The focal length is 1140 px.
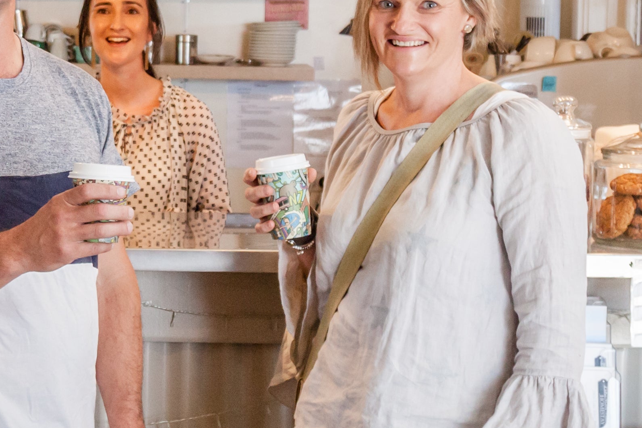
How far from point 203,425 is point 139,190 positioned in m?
0.96

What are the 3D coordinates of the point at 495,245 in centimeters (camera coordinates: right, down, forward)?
(25, 4, 166)

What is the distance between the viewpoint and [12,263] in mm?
1367

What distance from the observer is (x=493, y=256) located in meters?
1.66

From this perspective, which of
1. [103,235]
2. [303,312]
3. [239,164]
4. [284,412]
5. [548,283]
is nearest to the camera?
[103,235]

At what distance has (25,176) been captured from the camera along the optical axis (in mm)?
1570

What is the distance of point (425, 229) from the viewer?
1654mm

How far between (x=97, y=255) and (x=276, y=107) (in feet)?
12.6

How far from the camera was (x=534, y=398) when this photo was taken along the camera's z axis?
1.62 meters

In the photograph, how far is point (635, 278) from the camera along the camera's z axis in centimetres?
215

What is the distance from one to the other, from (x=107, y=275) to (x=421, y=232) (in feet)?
1.65

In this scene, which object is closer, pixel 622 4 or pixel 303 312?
pixel 303 312

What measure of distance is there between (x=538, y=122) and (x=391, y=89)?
36cm

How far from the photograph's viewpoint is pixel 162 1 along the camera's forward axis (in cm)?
519

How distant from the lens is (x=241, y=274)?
2305 mm

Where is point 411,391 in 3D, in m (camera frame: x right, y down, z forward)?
(0.13, 0.25, 1.67)

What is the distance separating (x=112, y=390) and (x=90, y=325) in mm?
164

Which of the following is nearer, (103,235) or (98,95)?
(103,235)

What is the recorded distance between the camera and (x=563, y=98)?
2.23 metres

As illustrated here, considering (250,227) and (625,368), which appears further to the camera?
(250,227)

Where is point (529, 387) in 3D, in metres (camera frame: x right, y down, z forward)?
(0.28, 0.24, 1.62)

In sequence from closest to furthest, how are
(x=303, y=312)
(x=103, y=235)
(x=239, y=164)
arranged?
1. (x=103, y=235)
2. (x=303, y=312)
3. (x=239, y=164)

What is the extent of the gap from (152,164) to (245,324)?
102cm
